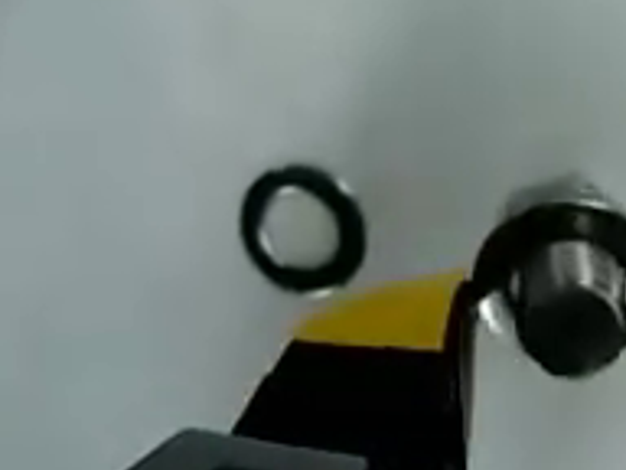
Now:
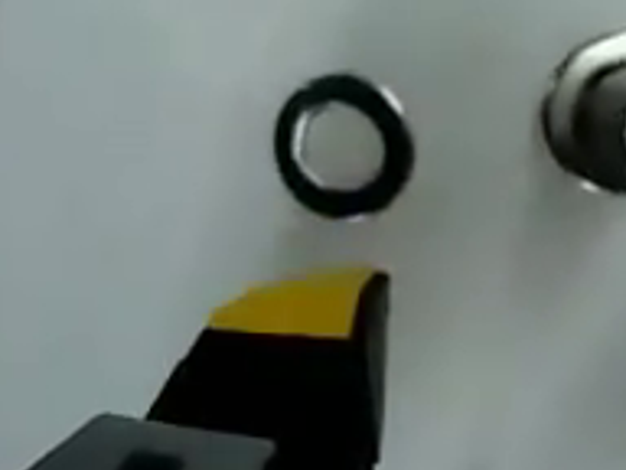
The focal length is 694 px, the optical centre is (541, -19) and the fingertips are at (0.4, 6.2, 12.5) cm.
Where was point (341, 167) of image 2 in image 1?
[299, 249]
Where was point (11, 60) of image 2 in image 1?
[10, 97]
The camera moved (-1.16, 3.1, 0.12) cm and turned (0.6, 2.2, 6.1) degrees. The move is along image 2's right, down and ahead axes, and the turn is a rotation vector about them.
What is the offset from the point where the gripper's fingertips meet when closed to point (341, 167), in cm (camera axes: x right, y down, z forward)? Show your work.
Same point in image 1: (299, 249)
Lens distortion: too large to triangulate
Estimated depth ≈ 15.6 cm
Right of the camera ≈ -4.8 cm
Down from the camera ≈ 4.4 cm
Offset = (right, down, depth) - fingertips = (-4.8, 4.4, 15.6) - (0.4, 6.2, 12.5) = (-5.2, -1.8, 3.1) cm
Between the fingers? no
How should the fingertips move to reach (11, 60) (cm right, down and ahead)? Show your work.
Same point in image 1: (10, 97)
Lens distortion: too large to triangulate
Estimated depth ≈ 15.7 cm
Right of the camera ≈ -15.4 cm
Down from the camera ≈ 2.3 cm
Offset = (right, down, depth) - fingertips = (-15.4, 2.3, 15.7) - (0.4, 6.2, 12.5) = (-15.8, -3.9, 3.2) cm
Between the fingers? no
